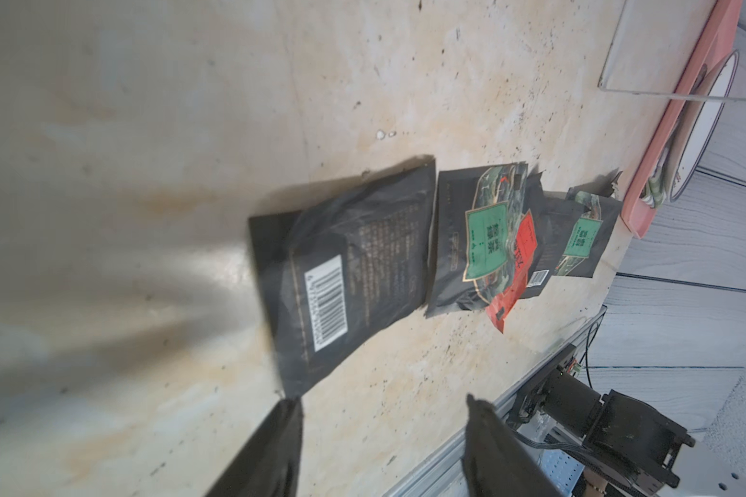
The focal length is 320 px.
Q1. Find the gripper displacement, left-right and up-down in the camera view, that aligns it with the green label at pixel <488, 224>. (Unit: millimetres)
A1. 66 millimetres to the right and 5 millimetres up.

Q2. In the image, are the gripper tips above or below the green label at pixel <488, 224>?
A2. Below.

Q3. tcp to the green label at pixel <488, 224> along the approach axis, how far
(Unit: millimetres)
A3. 103 millimetres.

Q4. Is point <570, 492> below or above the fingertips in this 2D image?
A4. Below.

